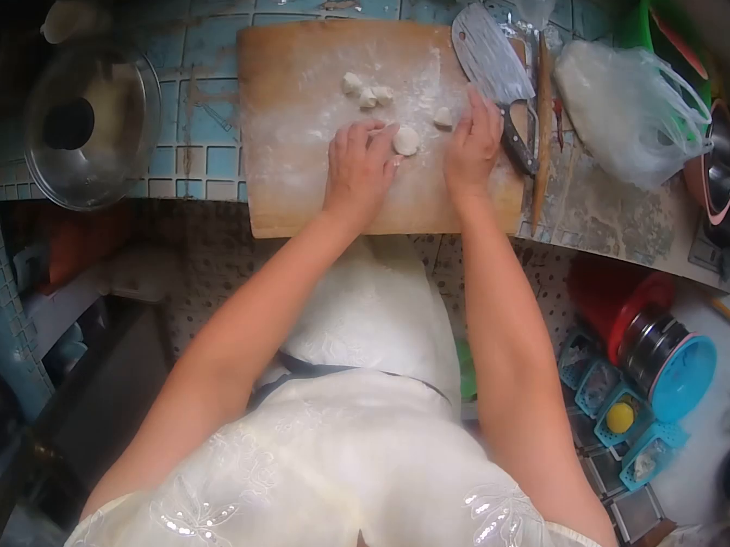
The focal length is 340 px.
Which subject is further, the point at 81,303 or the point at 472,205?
the point at 81,303

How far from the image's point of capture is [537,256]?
1414mm

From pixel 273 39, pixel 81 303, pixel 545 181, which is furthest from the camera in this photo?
pixel 81 303

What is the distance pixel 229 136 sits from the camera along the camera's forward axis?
40.5 centimetres

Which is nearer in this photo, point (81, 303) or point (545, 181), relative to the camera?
point (545, 181)

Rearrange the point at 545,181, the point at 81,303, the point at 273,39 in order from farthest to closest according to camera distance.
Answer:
the point at 81,303, the point at 545,181, the point at 273,39

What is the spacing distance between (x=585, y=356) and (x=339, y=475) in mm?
1880

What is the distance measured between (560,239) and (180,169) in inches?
25.03

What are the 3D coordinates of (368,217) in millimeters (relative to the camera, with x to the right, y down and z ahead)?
(4, -63, 375)

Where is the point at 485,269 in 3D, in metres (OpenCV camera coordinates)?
(0.131, -0.004, 0.345)

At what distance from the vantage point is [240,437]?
201mm

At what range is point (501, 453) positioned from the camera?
0.808 feet

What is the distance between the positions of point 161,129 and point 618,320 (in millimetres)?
1611

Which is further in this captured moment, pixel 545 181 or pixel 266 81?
pixel 545 181

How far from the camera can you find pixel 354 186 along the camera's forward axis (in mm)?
357

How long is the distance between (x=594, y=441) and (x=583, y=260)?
33.99 inches

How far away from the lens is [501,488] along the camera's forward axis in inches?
6.88

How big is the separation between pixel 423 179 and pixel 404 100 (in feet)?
0.361

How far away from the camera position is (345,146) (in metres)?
0.361

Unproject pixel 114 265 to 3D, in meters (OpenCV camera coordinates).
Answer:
(-0.887, -0.034, 0.951)

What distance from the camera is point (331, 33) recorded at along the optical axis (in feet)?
1.122

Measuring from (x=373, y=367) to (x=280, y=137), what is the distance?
12.09 inches

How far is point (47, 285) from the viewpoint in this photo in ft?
2.094
